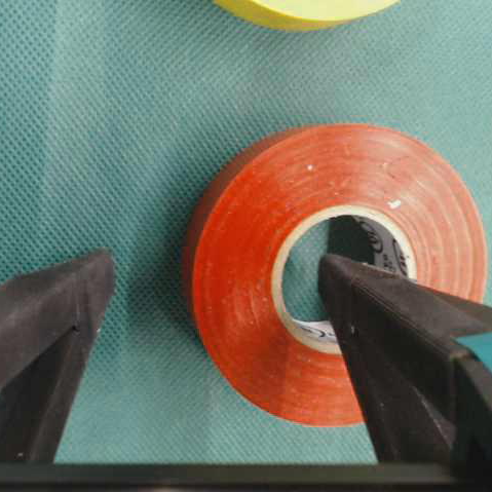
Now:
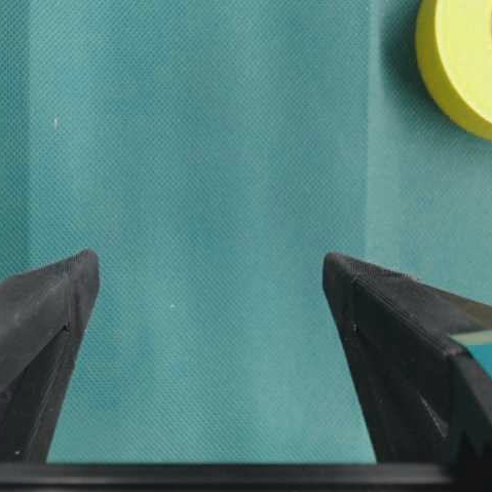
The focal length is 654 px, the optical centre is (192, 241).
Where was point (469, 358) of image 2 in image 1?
on the gripper
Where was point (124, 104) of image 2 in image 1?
out of view
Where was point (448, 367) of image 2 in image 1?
on the gripper
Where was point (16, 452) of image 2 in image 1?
on the gripper
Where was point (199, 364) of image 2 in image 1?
out of view
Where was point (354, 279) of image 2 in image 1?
on the gripper
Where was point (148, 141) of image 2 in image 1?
out of view
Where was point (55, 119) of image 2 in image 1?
out of view
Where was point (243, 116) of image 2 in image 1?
out of view
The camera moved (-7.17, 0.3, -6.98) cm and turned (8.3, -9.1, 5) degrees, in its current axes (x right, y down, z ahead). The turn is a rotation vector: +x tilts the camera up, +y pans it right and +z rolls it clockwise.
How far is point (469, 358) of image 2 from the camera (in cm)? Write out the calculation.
Match in image 1: it moves with the camera, so can't triangulate
Estimated depth ≈ 9.3 cm
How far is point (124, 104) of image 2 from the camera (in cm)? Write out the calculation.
Match in image 1: out of view, so can't triangulate
Estimated depth ≈ 22.6 cm
